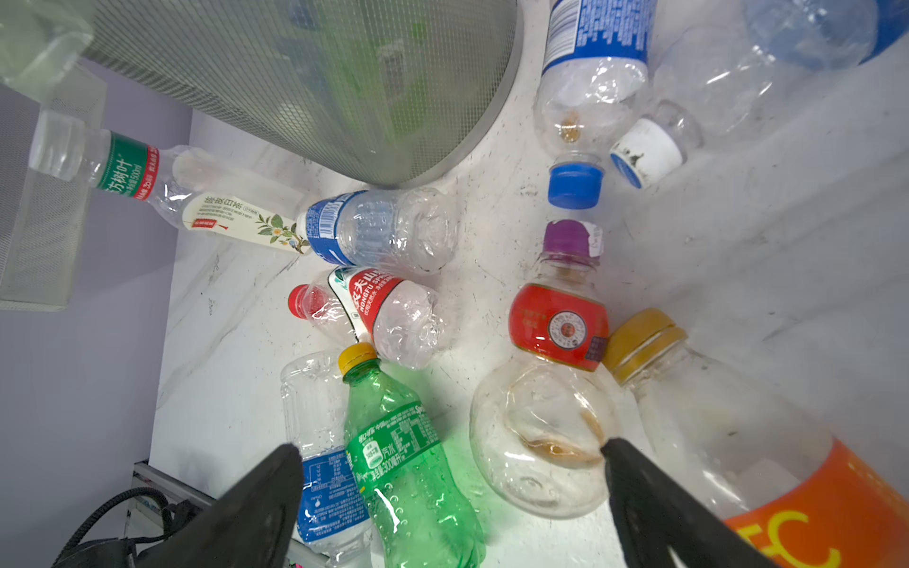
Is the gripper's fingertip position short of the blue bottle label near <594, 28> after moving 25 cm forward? no
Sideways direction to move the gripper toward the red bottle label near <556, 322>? right
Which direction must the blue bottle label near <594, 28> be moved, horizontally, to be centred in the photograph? left
